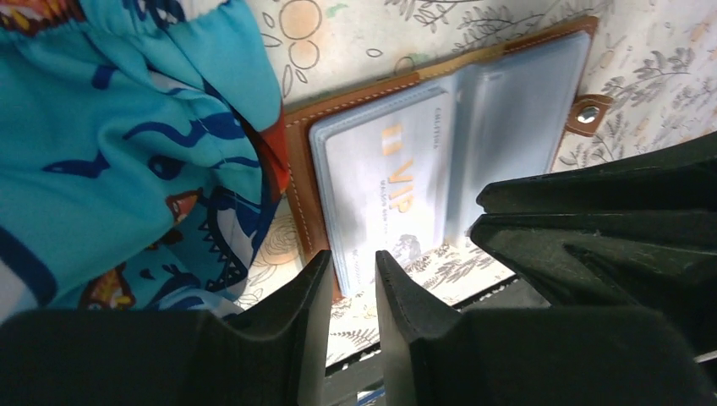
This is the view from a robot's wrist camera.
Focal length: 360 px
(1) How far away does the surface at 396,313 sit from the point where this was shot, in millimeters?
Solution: 81 mm
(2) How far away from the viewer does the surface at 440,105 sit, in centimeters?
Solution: 13.8 cm
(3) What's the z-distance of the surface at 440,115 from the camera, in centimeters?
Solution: 14.1 cm
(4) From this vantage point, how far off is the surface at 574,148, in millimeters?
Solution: 228 mm
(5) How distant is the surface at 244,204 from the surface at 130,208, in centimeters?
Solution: 4.0 cm
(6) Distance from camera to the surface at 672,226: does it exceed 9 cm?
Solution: yes
